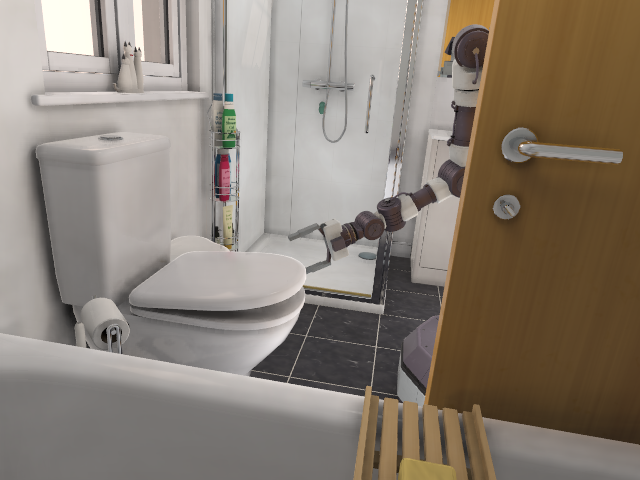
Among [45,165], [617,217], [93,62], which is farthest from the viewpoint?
[93,62]

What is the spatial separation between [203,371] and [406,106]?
57.16 inches

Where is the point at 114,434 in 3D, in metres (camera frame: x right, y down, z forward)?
(-0.361, 0.342, 0.805)

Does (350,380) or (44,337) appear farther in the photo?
(350,380)

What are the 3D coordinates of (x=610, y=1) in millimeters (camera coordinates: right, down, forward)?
(389, -320, 613)

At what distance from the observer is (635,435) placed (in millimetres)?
810

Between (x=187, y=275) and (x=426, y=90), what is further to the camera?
(x=426, y=90)

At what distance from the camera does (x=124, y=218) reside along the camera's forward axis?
3.807ft

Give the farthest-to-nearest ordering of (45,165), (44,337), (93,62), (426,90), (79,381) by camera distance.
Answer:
(426,90) → (93,62) → (44,337) → (45,165) → (79,381)

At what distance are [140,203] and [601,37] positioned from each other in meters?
1.07

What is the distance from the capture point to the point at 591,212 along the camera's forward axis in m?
0.70

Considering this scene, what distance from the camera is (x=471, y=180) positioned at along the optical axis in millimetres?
712

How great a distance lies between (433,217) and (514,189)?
177.7 cm

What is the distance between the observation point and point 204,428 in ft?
2.53

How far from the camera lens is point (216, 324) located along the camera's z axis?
43.65 inches

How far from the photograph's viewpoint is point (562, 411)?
81.5 cm

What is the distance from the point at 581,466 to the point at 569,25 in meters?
0.63

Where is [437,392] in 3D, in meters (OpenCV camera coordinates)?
(0.215, 0.279, 0.839)

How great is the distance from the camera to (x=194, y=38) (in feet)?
5.98

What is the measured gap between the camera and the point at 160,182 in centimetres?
131.5

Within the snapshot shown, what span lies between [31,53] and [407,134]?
2088 millimetres

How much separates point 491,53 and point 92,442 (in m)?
0.92

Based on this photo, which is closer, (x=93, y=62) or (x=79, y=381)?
(x=79, y=381)
